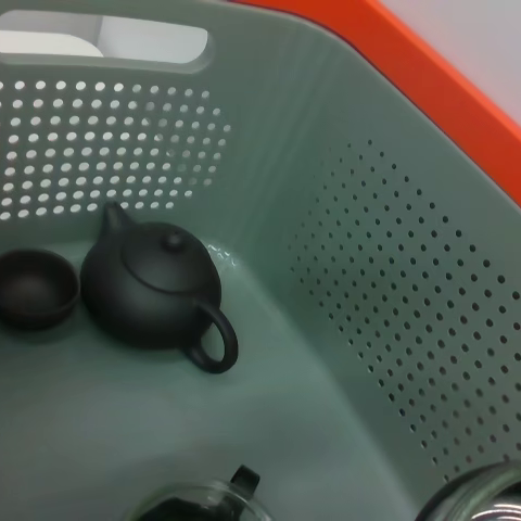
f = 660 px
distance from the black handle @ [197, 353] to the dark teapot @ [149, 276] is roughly 56mm
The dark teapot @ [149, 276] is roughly 82mm across.
